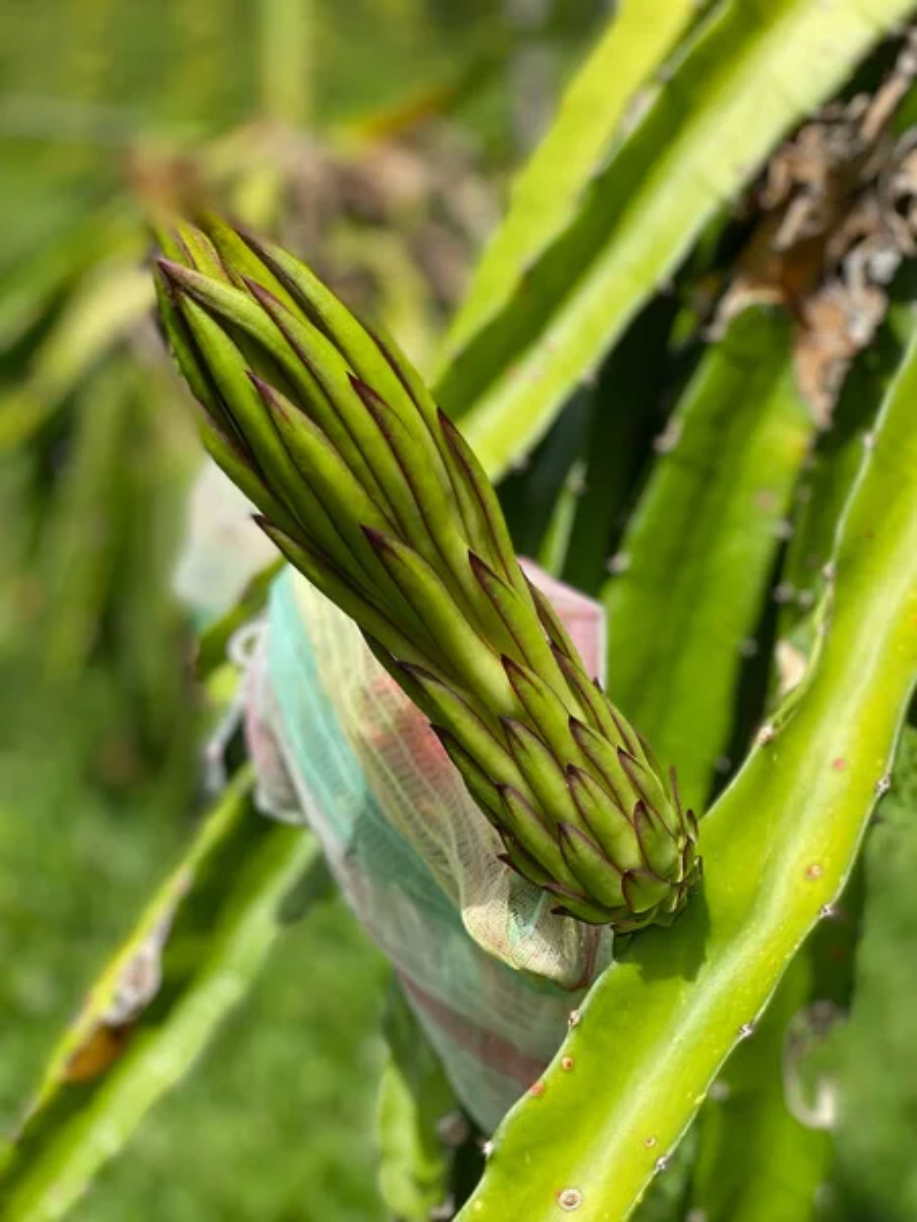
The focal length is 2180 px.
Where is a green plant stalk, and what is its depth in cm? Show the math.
Pixel: (706, 546)
Edge pixels: (685, 799), (763, 310)
Span in pixels = √((763 − 685)² + (799 − 310)²) = 495 px
Real span ≈ 14.5 cm
Distance = focal length × real span / span in pixels = 2180 × 14.5 / 495 = 63.9 cm
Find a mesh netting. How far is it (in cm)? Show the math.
Pixel: (418, 846)
Edge pixels: (276, 585), (536, 1074)
Span in pixels = √((536 − 276)² + (1074 − 585)²) = 554 px
Real span ≈ 14.0 cm
Distance = focal length × real span / span in pixels = 2180 × 14.0 / 554 = 55.1 cm
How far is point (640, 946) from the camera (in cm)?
50.2
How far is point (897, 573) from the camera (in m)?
0.54
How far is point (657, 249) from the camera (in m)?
0.66
